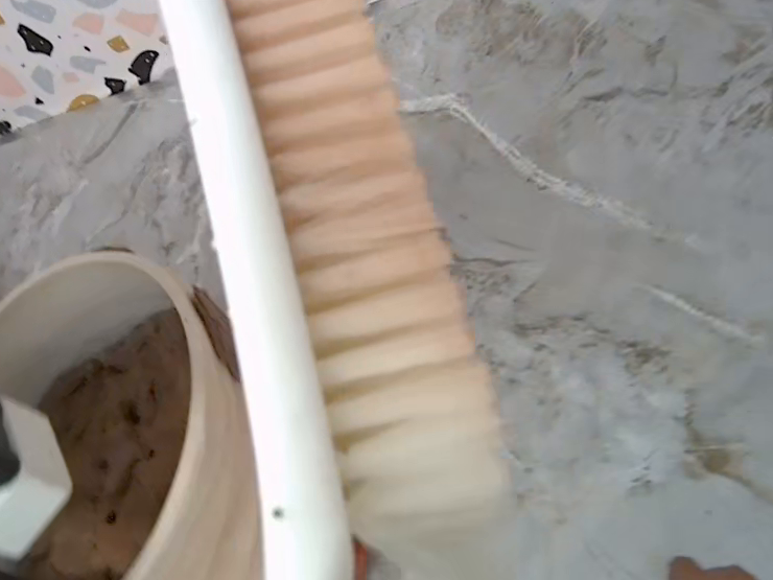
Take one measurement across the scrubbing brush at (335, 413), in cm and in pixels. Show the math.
True size ~ 3.3 cm
Opposite edges: (250, 423), (492, 397)
Size in pixels = sqrt((492 - 250)**2 + (423 - 397)**2) = 243 px
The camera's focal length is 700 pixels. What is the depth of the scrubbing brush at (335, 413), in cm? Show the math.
Distance from the camera = focal length * true size / size in pixels = 700 * 3.3 / 243 = 9.5 cm
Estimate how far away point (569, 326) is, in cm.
41.6
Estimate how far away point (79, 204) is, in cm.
72.1
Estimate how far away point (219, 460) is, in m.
0.301
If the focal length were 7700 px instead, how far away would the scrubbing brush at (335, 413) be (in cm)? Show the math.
Distance from the camera = focal length * true size / size in pixels = 7700 * 3.3 / 243 = 104.6 cm
